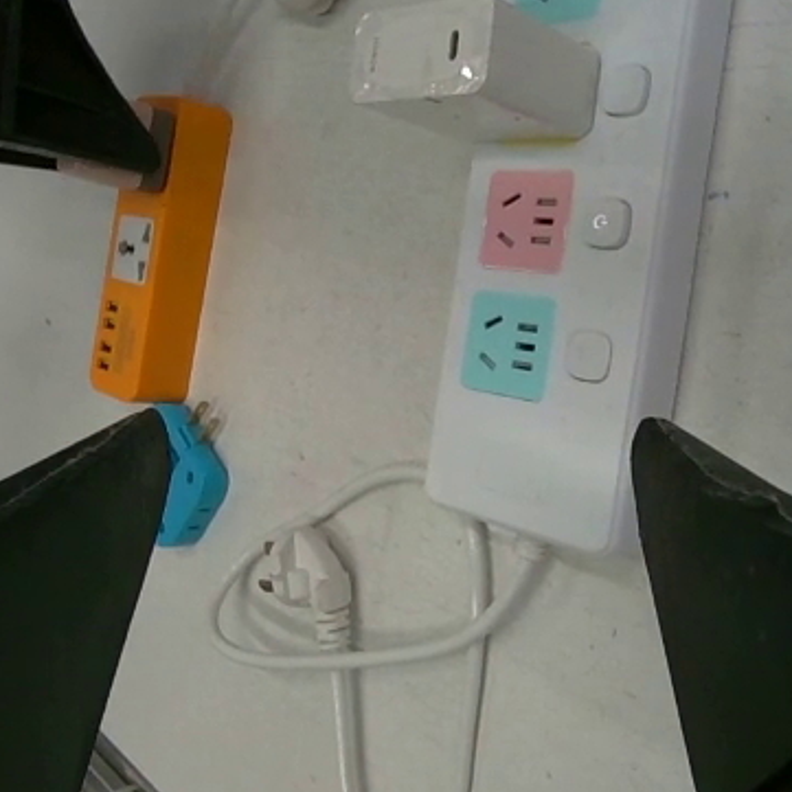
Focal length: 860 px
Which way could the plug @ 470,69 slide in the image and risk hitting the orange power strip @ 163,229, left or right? left
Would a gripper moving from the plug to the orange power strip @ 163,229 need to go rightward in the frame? no
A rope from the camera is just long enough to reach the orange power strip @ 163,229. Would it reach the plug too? yes
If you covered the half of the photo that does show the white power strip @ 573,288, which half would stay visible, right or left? left
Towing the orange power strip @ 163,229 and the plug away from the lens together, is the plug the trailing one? yes
